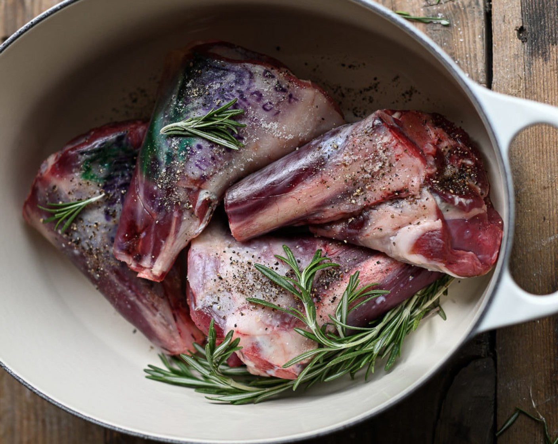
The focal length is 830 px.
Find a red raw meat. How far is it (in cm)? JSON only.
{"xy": [381, 192], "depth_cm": 47.2}
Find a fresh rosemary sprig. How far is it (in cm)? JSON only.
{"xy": [327, 337], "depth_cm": 48.0}
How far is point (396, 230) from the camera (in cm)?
47.1
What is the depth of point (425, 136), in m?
0.48
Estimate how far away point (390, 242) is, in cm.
47.5
